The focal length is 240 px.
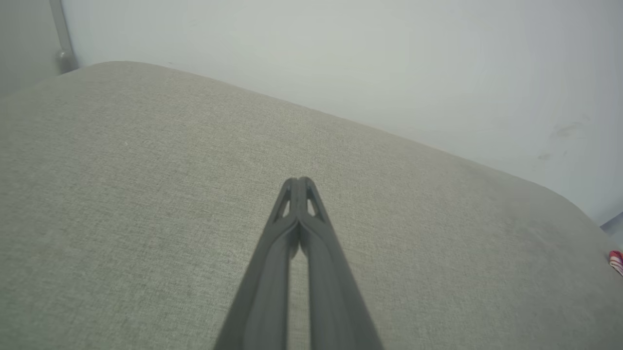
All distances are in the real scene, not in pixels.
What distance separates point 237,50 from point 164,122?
14.92 inches

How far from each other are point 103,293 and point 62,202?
9.1cm

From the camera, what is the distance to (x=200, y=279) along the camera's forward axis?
0.177m

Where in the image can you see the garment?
(616,261)

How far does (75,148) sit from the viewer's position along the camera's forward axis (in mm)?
231

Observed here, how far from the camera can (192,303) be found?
0.165 metres

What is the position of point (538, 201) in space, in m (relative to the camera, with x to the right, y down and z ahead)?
(0.456, 0.071, 0.455)

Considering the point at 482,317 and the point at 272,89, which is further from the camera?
the point at 272,89

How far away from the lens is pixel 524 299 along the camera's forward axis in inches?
9.87

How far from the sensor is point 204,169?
255 millimetres

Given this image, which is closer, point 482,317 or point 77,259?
point 77,259

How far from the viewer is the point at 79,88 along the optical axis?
0.317m

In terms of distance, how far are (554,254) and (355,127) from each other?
367 millimetres

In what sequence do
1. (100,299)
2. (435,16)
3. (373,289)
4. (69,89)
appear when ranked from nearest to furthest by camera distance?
(100,299) → (373,289) → (69,89) → (435,16)

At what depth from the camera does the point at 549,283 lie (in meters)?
0.279

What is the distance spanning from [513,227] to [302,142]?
13.36 inches

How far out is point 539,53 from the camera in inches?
21.55

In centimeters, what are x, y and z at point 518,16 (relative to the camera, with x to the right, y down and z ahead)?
(47.0, -33.9, 50.8)
